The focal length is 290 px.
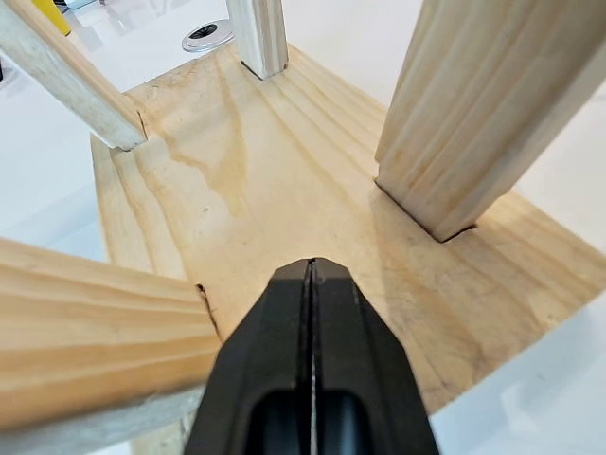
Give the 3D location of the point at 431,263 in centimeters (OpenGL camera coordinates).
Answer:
(4.4, -0.6, -10.4)

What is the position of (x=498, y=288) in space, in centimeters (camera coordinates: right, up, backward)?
(6.3, -1.3, -9.6)

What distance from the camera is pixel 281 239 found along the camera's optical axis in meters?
0.123

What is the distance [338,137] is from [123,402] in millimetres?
140

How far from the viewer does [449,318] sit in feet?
0.304

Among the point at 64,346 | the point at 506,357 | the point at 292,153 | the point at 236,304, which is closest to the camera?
the point at 64,346

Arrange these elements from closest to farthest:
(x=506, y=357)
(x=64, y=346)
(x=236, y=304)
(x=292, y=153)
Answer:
1. (x=64, y=346)
2. (x=506, y=357)
3. (x=236, y=304)
4. (x=292, y=153)

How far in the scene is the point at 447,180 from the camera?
0.095 m

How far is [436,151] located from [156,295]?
4.08 inches

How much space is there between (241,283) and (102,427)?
0.059m

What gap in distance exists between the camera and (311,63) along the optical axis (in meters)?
0.196

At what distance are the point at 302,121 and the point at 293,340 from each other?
140 millimetres

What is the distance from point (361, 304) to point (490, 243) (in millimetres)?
66

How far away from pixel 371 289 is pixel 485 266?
4.0 cm

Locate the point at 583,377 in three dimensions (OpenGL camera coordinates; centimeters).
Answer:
(9.5, -4.5, -9.8)

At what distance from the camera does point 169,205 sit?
143 millimetres

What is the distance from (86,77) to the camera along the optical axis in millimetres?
147

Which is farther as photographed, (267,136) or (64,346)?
(267,136)

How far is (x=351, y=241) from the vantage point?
4.59 inches

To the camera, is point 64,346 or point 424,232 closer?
point 64,346

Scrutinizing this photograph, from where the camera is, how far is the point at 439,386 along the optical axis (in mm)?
85

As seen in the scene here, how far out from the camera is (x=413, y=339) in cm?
9.1

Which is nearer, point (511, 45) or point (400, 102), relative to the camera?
point (511, 45)
